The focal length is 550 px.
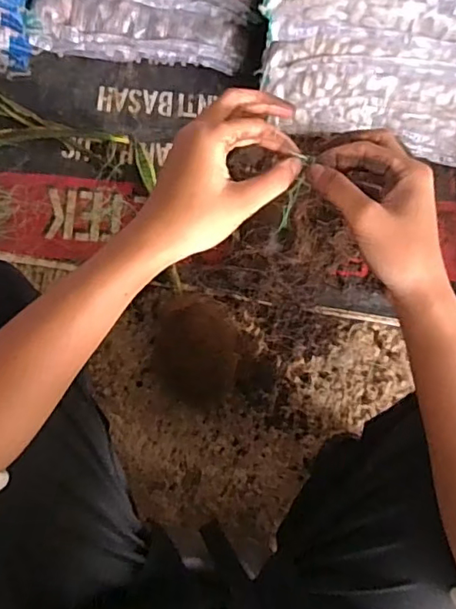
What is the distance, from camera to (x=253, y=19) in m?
0.80

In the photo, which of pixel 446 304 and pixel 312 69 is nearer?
pixel 446 304

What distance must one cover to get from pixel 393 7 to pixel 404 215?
1.465 ft

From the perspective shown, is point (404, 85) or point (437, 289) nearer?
point (437, 289)

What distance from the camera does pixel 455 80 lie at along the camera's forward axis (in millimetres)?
734

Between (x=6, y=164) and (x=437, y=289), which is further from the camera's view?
(x=6, y=164)

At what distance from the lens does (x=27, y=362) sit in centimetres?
32.9

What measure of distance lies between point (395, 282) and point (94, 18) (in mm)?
679

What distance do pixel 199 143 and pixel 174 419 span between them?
1.652ft

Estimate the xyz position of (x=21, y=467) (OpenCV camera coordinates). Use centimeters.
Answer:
(-16.3, 12.8, 42.7)

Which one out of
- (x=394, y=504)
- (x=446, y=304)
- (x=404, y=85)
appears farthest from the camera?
(x=404, y=85)

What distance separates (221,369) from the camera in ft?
2.48

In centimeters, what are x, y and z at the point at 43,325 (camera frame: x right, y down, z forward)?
(-11.3, 1.3, 33.3)

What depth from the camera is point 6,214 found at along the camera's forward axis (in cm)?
79.4

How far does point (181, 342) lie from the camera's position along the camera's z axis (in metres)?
0.74

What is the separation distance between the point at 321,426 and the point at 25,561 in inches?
18.04

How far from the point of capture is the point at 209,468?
0.76m

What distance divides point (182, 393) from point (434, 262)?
0.49m

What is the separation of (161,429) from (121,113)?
19.43 inches

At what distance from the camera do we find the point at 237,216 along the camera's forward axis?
34.9 cm

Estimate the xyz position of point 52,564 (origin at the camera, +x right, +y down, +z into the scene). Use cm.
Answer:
(-14.0, 20.8, 43.5)

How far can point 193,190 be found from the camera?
0.34 metres

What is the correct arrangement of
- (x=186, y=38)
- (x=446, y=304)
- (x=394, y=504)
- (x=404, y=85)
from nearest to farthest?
(x=446, y=304) < (x=394, y=504) < (x=404, y=85) < (x=186, y=38)
